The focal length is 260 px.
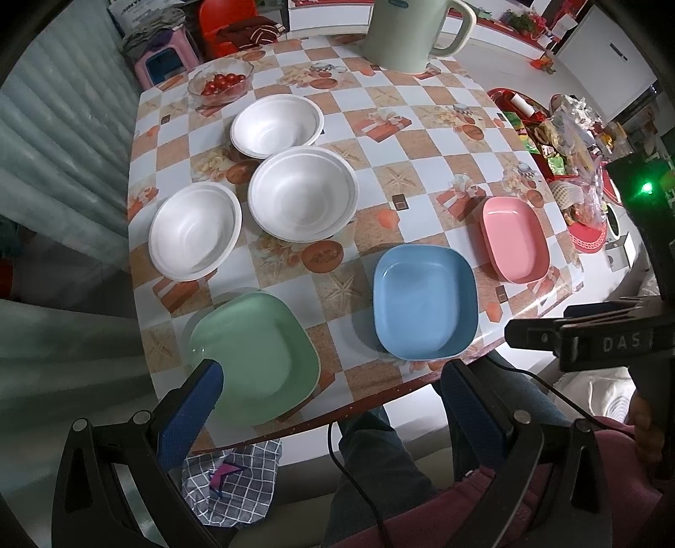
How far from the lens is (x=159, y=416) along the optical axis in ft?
0.229

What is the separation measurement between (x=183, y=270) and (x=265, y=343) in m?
0.152

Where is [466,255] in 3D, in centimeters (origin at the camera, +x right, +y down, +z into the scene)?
(20.1, -4.7, 35.4)

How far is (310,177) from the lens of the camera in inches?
13.56

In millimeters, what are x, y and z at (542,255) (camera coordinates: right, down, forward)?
(357, -53, 333)

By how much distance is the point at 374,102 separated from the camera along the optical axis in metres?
0.392

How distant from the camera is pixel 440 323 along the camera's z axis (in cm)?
32.5

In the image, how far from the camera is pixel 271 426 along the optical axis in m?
0.300

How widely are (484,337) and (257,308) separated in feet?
1.047

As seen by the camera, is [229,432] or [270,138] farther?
[270,138]

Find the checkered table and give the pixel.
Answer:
[422, 143]

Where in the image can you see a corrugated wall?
(50,139)

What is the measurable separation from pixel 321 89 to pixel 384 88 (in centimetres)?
12.5

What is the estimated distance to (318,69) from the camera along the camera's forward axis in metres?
0.406

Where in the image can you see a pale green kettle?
[407, 31]

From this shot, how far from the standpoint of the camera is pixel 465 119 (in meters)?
0.404

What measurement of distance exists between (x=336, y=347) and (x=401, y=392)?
0.350 ft

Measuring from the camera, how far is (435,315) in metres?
0.326
